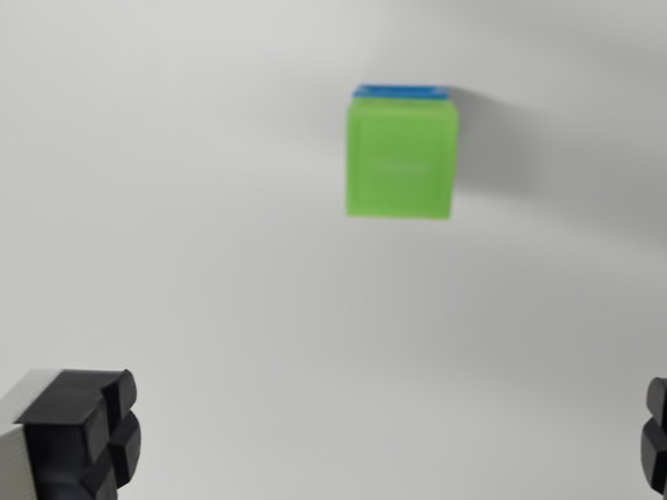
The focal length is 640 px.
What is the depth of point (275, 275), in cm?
44.6
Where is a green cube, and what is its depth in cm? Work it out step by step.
Pixel: (401, 128)
Edges: (347, 149), (456, 153)
Apparent span = sqrt((456 - 347)^2 + (153 - 149)^2) = 109 px
Physical span ≈ 5.3 cm
Distance from the camera = focal length * physical span / apparent span = 640 * 5.3 / 109 = 31.1 cm
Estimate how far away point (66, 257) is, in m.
0.443
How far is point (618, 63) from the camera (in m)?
0.405
